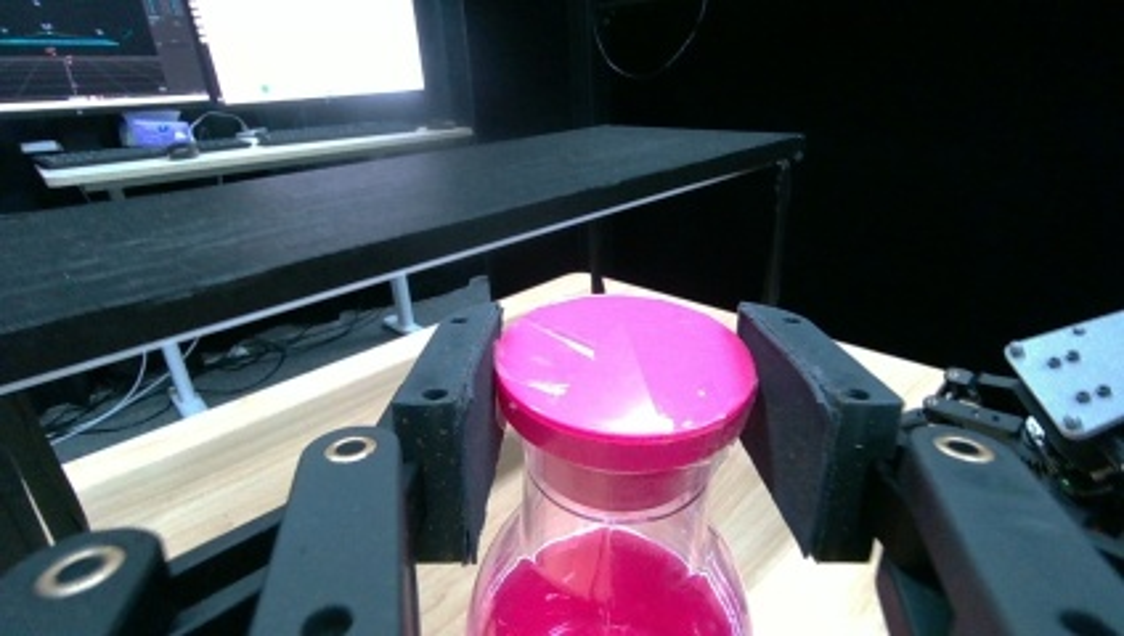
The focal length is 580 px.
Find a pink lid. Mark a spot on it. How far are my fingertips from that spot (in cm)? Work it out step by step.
Where the fingertips would meet: pixel (611, 356), depth ≈ 11.4 cm
Pink lid: pixel (626, 374), depth ≈ 8.4 cm
Forward = object depth - fingertip depth = 8.4 - 11.4 = -3.0 cm
Right of the fingertips ≈ 0.0 cm
Down from the fingertips ≈ 0.1 cm
Total distance = √(forward² + right² + down²) = √((-3.0)² + 0.0² + 0.1²) = 3.0 cm
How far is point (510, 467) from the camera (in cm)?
43.1
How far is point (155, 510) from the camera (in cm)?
40.3
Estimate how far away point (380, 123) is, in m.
1.83
